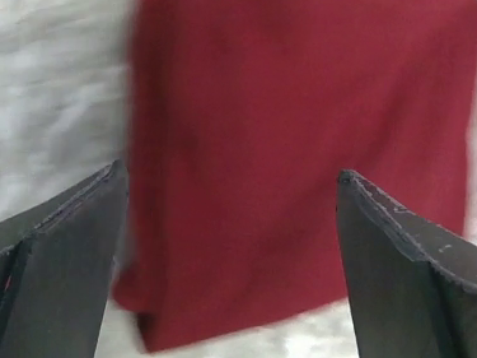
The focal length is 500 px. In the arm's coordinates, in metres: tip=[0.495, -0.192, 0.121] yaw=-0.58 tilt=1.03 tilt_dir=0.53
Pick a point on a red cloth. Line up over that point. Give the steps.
Red cloth: pixel (290, 68)
Going straight down, the gripper lands at: (108, 154)
Gap right in the image ~ 0.099 m
Gap up in the image ~ 0.046 m
Image right, in the arm's axes = (cos(yaw), sin(yaw)) = (cos(-0.58), sin(-0.58)) = (0.836, -0.548)
Image up, in the arm's axes = (-sin(yaw), cos(yaw)) = (0.548, 0.836)
Move = gap right * image right + gap up * image up = 0.099 * (0.836, -0.548) + 0.046 * (0.548, 0.836) = (0.108, -0.016) m
Target = tip + move = (0.495, -0.192) + (0.108, -0.016) = (0.603, -0.208) m
Distance to move = sqrt(0.108**2 + (-0.016)**2) = 0.109 m
Lined up before moving (within 0.02 m)? 0.109 >= 0.02, so no
